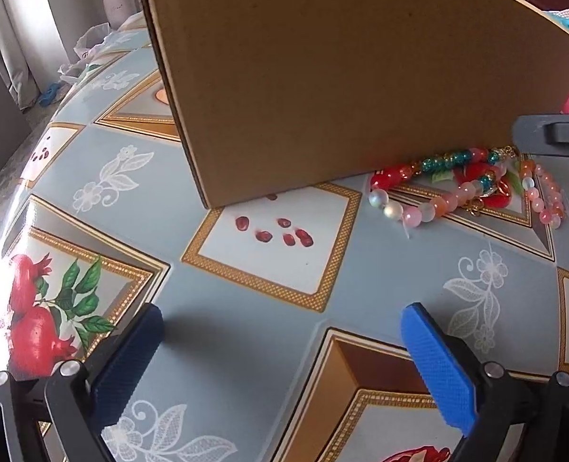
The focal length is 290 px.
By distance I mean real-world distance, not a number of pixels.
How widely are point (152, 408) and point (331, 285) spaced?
0.301ft

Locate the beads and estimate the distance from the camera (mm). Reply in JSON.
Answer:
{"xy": [468, 189], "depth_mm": 141}

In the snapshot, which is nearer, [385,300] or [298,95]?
[298,95]

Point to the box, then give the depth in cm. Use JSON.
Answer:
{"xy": [326, 76], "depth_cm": 9.2}

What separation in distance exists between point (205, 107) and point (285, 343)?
0.092m

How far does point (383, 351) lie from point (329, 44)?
0.379 ft

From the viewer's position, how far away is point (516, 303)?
0.112 metres

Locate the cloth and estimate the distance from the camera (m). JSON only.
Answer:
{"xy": [240, 307], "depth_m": 0.116}

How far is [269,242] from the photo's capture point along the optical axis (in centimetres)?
13.2

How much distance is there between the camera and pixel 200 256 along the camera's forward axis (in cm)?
12.8

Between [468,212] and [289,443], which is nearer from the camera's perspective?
[289,443]

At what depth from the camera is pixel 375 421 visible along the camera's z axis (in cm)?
9.0

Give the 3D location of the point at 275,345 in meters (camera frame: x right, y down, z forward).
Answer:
(-0.003, 0.045, 0.108)

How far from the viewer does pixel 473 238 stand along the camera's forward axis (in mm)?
133

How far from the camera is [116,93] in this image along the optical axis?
0.205m

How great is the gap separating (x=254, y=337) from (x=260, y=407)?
2.9 cm

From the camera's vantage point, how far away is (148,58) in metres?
0.240

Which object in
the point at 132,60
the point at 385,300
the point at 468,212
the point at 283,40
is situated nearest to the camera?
the point at 283,40

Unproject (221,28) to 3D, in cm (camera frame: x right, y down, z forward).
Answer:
(-1.8, -5.9, 6.8)

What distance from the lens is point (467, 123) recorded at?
5.21 inches
